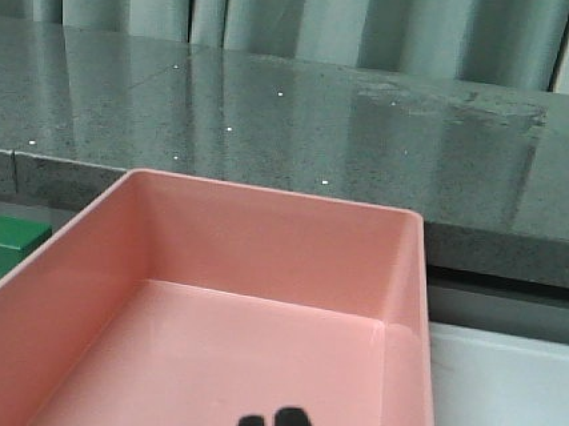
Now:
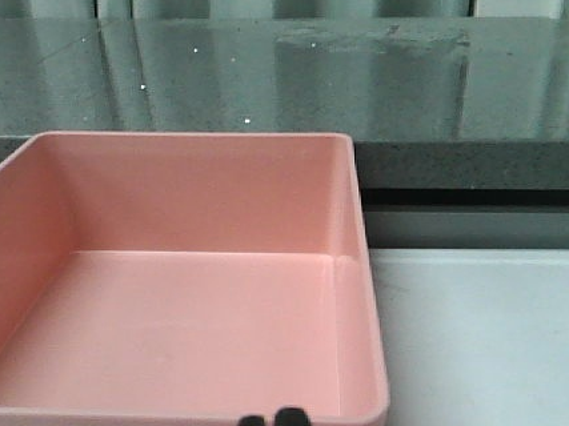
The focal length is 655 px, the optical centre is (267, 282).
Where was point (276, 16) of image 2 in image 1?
[360, 65]
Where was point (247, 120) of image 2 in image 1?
[324, 181]
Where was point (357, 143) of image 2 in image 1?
[428, 222]
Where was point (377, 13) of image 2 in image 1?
[459, 75]
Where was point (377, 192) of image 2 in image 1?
[440, 269]
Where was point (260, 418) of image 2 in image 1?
on the gripper
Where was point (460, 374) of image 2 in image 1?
out of view
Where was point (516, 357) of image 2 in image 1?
out of view
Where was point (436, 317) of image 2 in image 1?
[479, 403]
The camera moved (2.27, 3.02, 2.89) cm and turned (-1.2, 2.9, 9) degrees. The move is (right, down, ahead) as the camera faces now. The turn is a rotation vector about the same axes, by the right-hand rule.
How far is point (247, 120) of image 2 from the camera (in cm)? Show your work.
In image 1: (324, 181)
Lens distortion: small
Corrected for the turn = (324, 181) rotated by (1.2, -2.9, -9) degrees = (273, 162)
Shift in y = 162 - 120 = 42 px
Pixels from centre = 162 - 282 = -120 px
Depth = (focal length * move down - pixels from centre * move ahead) / shift = (655 * 3.02 - (-120) * 2.89) / 42 = (1978.1 - (-346.8)) / 42 = 2324.9 / 42 = 55.4 cm
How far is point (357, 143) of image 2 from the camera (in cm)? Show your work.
In image 1: (428, 222)
Lens distortion: small
Corrected for the turn = (428, 222) rotated by (1.2, -2.9, -9) degrees = (381, 187)
Shift in y = 187 - 143 = 44 px
Pixels from centre = 187 - 282 = -95 px
Depth = (focal length * move down - pixels from centre * move ahead) / shift = (655 * 3.02 - (-95) * 2.89) / 44 = (1978.1 - (-274.55)) / 44 = 2252.65 / 44 = 51.2 cm
